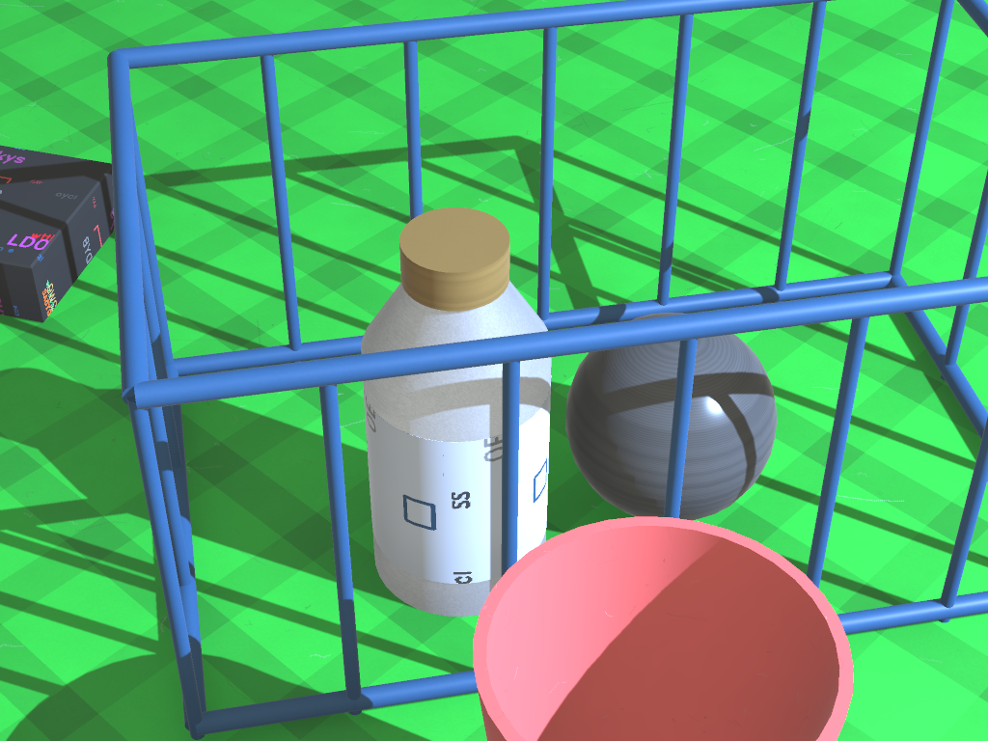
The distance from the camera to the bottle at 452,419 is 18 inches.
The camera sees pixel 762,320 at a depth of 16 inches.
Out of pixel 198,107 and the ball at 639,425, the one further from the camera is pixel 198,107.
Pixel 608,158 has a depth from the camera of 28 inches.
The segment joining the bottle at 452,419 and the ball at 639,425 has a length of 3 inches.
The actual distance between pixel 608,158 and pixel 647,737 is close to 13 inches.
